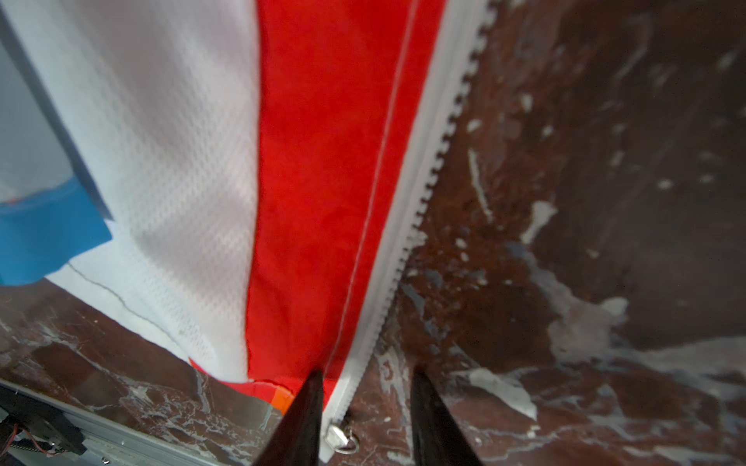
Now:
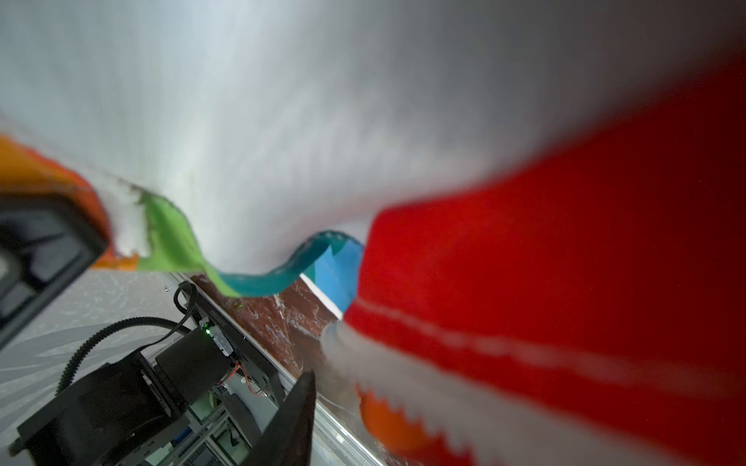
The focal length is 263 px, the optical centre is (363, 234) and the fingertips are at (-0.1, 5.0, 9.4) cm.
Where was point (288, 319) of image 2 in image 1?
[25, 341]
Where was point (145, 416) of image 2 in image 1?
out of view
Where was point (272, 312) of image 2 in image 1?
[12, 343]
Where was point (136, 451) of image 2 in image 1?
out of view
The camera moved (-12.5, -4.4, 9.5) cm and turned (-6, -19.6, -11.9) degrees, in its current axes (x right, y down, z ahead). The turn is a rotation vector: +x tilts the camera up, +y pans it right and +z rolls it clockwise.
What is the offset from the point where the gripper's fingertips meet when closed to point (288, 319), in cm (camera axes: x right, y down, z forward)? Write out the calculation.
In image 1: (25, 341)
Lens distortion: small
With the camera's turn undone = (25, 341) rotated by (6, 19.6, 11.9) degrees = (192, 243)
Disparity in x = 192 - 288 = -96 px
Pixels from centre = 192 - 363 = -171 px
Depth = (focal length × move right - pixels from centre × move ahead) / disparity = (263 × (-12.5) - (-171) × 9.5) / (-96) = (-3287.5 - (-1624.5)) / (-96) = -1663 / (-96) = 17.3 cm
Right of the camera ≈ -5.0 cm
Down from the camera ≈ 5.2 cm
Offset = (right, down, depth) - fingertips = (-5.0, 5.2, 17.3) - (-0.1, 5.0, 9.4) = (-4.9, 0.2, 7.9) cm
Would closing now pinch that exact spot? no
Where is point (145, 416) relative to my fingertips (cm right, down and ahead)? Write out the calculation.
In image 1: out of view, so can't triangulate
Depth ≈ 22.9 cm
Right of the camera ≈ -19.0 cm
Down from the camera ≈ 14.9 cm
Offset = (right, down, depth) - fingertips = (-19.0, 14.9, 22.9) - (-0.1, 5.0, 9.4) = (-18.9, 9.9, 13.5) cm
Would closing now pinch that exact spot? no
